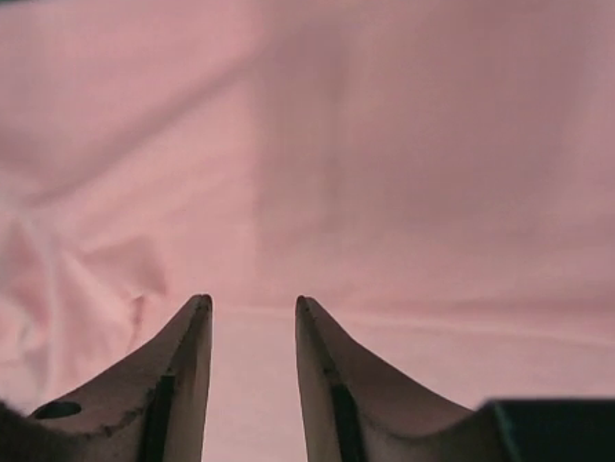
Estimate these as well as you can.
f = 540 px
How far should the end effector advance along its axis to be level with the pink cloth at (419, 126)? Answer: 50 millimeters or so.
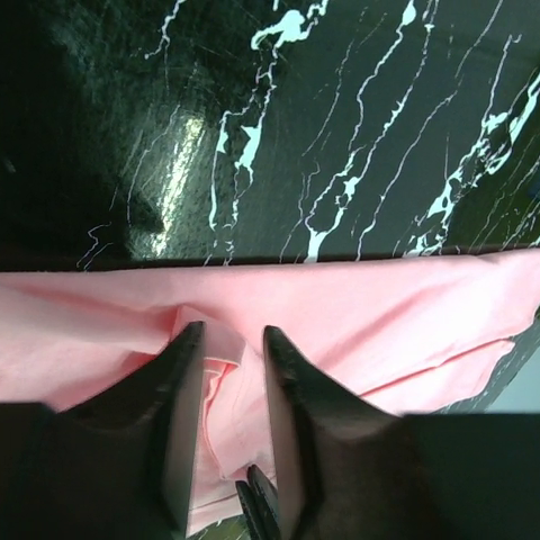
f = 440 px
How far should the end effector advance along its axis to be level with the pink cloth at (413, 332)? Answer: 101 millimeters or so.
